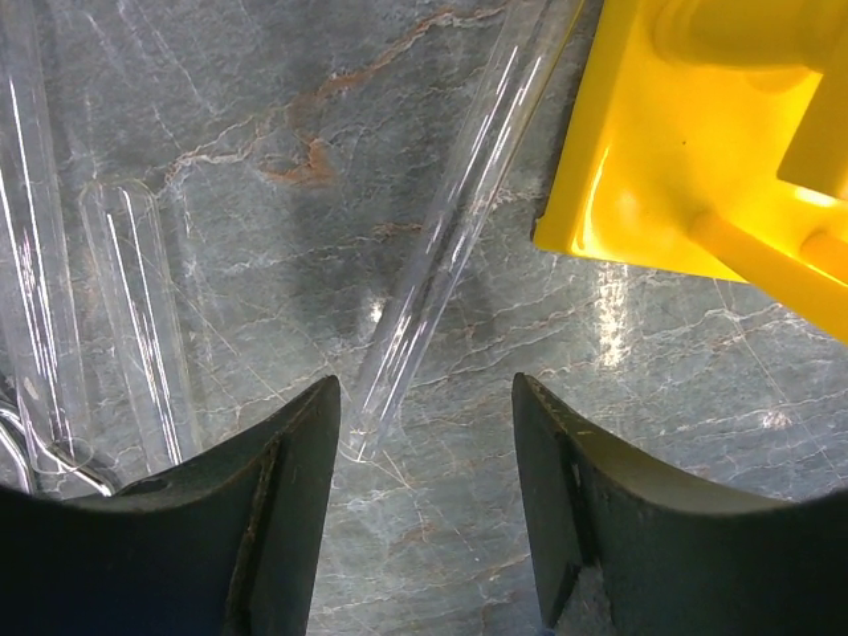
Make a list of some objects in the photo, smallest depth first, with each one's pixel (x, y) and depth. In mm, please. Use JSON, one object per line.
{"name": "clear test tube", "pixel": [534, 33], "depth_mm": 125}
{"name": "clear test tube", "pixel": [121, 219], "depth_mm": 146}
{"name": "clear test tube", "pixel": [37, 319], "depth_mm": 161}
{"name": "metal tongs", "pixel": [12, 433], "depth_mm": 183}

